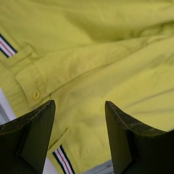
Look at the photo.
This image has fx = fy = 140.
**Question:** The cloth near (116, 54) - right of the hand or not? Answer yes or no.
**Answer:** yes

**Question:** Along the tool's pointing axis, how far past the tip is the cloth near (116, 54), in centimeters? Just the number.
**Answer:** 11.0

